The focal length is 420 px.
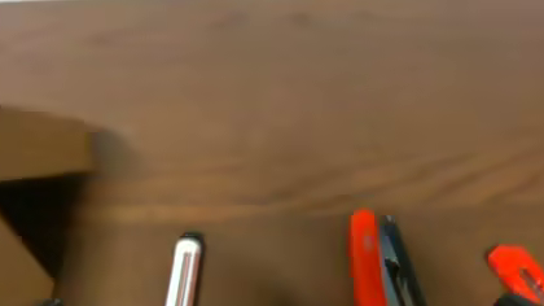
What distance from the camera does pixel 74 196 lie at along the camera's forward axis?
1.011ft

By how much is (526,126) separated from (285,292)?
0.259 m

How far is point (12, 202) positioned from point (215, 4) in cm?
31.7

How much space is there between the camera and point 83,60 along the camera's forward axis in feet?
1.395

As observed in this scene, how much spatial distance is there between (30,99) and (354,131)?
0.965 feet

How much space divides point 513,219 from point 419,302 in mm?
115

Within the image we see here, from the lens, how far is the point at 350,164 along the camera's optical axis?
0.332m

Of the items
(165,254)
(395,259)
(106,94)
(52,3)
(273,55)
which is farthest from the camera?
(52,3)

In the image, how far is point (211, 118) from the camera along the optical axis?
1.206 feet

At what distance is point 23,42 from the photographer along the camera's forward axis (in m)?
0.448

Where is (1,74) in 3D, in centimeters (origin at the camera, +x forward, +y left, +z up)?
(40.9, 26.4, 7.6)

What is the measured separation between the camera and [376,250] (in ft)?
0.817

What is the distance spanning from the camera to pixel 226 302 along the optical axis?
25.3cm

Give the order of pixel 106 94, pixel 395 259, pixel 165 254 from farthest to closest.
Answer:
pixel 106 94 > pixel 165 254 > pixel 395 259

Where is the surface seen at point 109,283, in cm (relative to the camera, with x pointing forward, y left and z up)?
(26.1, 10.3, -8.3)

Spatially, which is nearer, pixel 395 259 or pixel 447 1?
pixel 395 259

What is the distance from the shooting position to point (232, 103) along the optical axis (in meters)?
0.383

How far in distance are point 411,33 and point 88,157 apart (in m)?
0.352

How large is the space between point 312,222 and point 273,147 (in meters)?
0.078

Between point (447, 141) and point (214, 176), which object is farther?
point (447, 141)

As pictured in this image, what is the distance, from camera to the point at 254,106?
37.9 centimetres

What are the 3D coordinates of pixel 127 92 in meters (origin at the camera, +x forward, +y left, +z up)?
(0.392, 0.134, 0.056)
